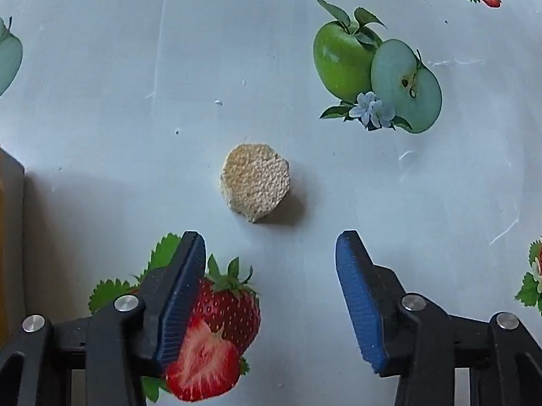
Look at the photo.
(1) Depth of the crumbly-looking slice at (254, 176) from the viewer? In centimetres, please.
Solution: 13.7 centimetres
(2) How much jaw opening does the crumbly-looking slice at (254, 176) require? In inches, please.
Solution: 1.1 inches
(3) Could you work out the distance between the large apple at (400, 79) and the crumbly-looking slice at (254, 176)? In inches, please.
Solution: 4.4 inches
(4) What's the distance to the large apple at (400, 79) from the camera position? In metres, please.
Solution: 0.185 metres
